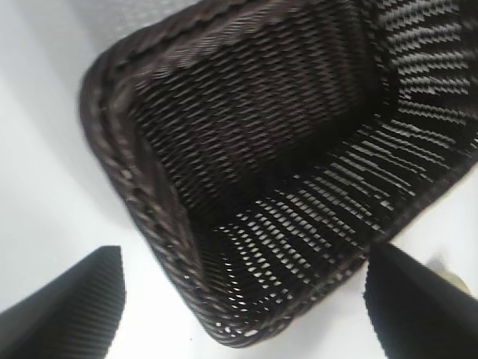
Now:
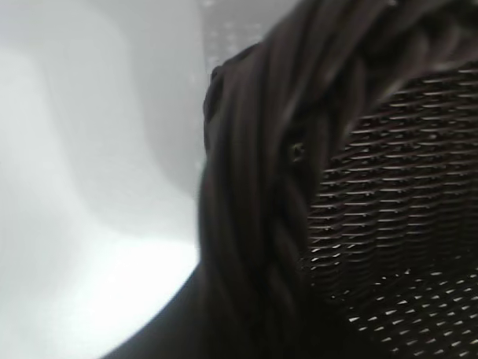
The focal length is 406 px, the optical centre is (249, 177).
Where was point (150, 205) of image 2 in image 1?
[117, 206]
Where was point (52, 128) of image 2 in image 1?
[40, 167]
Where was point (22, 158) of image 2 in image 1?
[25, 191]
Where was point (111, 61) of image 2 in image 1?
[68, 116]
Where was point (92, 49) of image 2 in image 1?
[55, 112]
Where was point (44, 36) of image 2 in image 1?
[24, 111]
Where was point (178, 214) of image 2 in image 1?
hidden
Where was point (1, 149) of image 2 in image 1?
[10, 189]
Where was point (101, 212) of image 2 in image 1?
[84, 218]
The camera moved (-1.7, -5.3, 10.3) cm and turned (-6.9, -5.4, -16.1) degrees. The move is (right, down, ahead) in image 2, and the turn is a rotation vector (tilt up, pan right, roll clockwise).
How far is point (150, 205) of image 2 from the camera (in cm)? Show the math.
In image 1: (117, 206)
Lens distortion: small
Corrected for the turn = (117, 206) rotated by (6.9, 5.4, 16.1) degrees = (161, 126)
Disparity in y = 126 - 205 = -79 px
Pixels from centre = 126 - 177 = -51 px
Depth = (focal length × move down - pixels from centre × move ahead) / disparity = (406 × (-5.3) - (-51) × 10.3) / (-79) = (-2151.8 - (-525.3)) / (-79) = -1626.5 / (-79) = 20.6 cm
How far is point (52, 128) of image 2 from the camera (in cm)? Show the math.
In image 1: (40, 167)
Lens distortion: small
Corrected for the turn = (40, 167) rotated by (6.9, 5.4, 16.1) degrees = (100, 68)
Disparity in y = 68 - 128 = -60 px
Pixels from centre = 68 - 177 = -109 px
Depth = (focal length × move down - pixels from centre × move ahead) / disparity = (406 × (-5.3) - (-109) × 10.3) / (-60) = (-2151.8 - (-1122.7)) / (-60) = -1029.1 / (-60) = 17.2 cm
